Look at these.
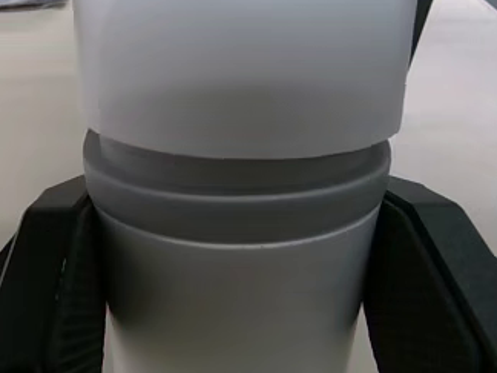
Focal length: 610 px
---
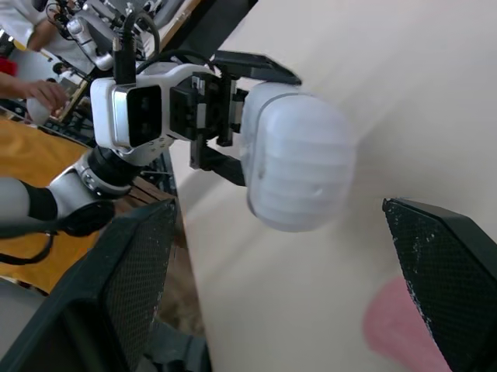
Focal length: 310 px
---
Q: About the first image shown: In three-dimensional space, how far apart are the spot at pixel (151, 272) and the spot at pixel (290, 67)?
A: 3.1 centimeters
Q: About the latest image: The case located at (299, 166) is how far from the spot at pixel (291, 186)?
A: 0.9 centimeters
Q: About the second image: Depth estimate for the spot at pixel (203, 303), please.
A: 31.3 centimeters
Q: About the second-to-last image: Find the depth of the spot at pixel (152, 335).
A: 8.3 centimeters
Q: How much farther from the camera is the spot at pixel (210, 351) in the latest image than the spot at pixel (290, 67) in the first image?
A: 21.0 centimeters
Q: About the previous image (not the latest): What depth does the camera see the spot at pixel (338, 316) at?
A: 8.4 centimeters
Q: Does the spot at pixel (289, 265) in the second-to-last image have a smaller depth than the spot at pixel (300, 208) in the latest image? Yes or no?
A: yes
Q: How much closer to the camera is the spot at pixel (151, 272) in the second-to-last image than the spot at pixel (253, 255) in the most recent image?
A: 21.6 centimeters
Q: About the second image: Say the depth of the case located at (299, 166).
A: 12.6 centimeters
